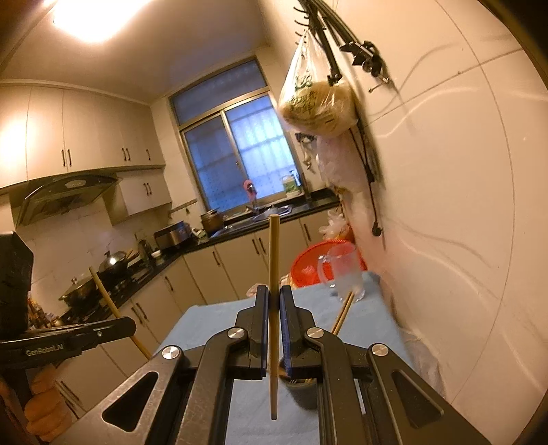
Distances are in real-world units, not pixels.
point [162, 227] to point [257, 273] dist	140cm
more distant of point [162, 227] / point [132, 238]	Point [162, 227]
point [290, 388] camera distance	26cm
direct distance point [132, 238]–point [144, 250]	20cm
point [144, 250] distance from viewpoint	182cm
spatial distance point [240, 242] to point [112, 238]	124cm
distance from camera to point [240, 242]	169cm
